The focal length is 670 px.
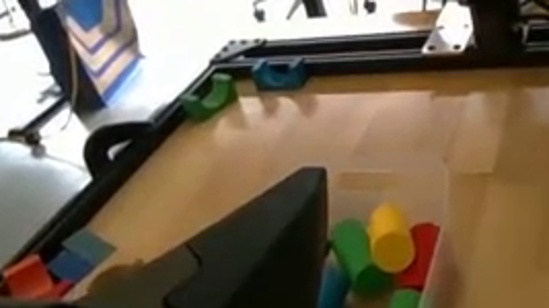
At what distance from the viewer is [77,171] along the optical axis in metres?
2.748

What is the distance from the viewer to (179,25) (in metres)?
3.782

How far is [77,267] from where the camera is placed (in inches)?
24.18

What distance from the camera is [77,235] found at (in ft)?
2.152

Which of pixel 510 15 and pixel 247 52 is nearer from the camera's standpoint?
pixel 510 15

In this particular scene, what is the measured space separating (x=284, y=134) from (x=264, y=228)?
65.1cm

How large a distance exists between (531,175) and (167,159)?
15.47 inches

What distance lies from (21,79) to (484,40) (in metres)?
3.453

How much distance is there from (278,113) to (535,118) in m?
0.291

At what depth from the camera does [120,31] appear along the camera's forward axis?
335.1 centimetres

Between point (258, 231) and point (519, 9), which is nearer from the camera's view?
point (258, 231)

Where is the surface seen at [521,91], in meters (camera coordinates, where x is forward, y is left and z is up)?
(0.662, -0.256, 0.064)

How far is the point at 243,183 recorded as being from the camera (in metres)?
0.671

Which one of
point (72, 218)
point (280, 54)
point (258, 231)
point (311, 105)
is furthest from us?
point (280, 54)

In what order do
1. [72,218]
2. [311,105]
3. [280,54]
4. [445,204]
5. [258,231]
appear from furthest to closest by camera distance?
[280,54] > [311,105] > [72,218] > [445,204] > [258,231]

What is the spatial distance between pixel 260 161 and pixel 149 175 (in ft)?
0.410

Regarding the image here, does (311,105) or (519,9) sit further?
(311,105)

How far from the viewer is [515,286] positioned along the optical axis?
0.460m

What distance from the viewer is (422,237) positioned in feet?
1.577

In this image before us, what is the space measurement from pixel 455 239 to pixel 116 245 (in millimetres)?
312

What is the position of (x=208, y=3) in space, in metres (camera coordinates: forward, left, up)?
(3.915, 0.377, 0.886)

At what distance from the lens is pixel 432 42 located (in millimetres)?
767

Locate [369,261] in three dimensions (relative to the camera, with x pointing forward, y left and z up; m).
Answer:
(0.476, -0.068, -0.075)
